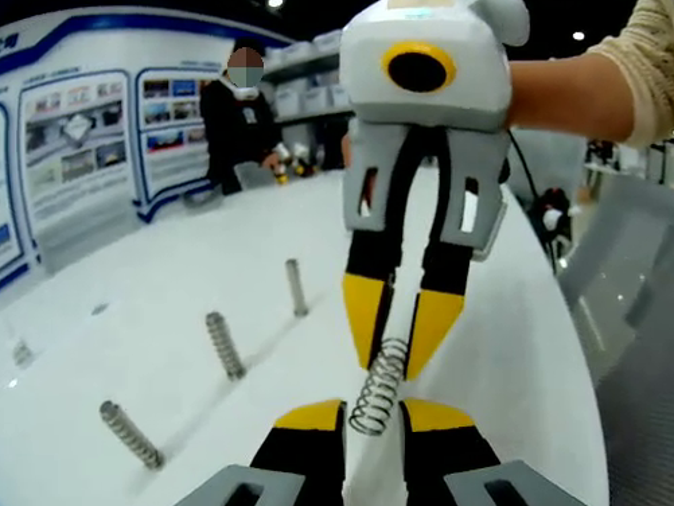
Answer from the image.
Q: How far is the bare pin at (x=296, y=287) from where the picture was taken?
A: 26.9 cm
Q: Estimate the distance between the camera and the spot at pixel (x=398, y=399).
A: 17.0 cm
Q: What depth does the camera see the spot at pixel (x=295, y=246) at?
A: 47.5 cm
